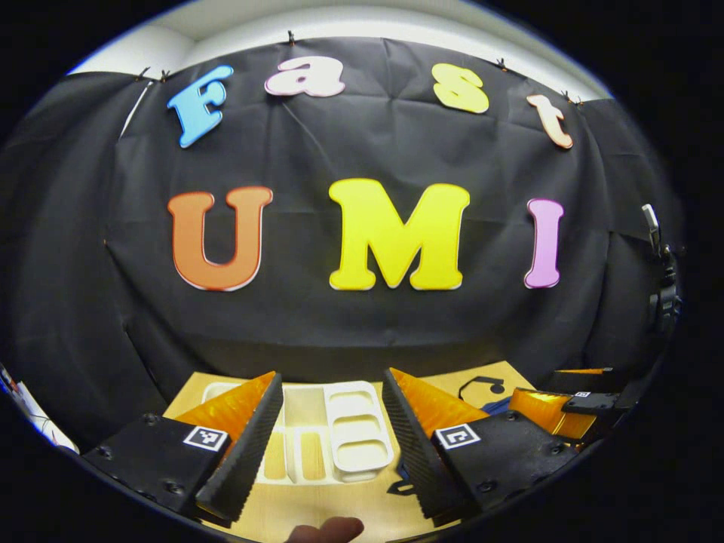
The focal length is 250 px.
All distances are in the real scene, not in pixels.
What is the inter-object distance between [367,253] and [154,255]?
1.787ft

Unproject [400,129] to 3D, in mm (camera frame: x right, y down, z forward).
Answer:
(106, -395, 486)

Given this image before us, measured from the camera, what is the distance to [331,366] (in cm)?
57.0

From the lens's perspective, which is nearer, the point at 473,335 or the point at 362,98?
the point at 362,98

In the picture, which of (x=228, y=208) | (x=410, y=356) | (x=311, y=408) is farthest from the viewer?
(x=410, y=356)

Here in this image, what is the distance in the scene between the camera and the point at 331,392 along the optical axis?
0.37m

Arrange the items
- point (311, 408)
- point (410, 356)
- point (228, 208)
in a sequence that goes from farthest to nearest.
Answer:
point (410, 356) → point (228, 208) → point (311, 408)

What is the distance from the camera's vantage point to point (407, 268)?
1.763 ft

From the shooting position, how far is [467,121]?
48.3 cm

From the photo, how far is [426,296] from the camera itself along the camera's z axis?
56.5 centimetres

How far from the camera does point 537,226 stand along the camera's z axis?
55.2 cm

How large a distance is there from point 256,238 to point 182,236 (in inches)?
7.95

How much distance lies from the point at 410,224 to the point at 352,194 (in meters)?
0.15

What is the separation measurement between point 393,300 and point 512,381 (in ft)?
1.79

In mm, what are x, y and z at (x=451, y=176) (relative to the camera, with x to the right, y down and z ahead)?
(220, -256, 506)

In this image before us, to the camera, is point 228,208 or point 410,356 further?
point 410,356

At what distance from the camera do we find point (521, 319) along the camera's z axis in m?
0.61

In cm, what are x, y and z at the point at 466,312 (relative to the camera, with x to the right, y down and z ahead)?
(28.0, 12.2, 58.6)

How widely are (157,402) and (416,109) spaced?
4.516 ft

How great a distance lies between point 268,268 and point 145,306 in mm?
418

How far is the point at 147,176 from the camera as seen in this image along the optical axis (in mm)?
416

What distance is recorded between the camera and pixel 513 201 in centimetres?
53.8
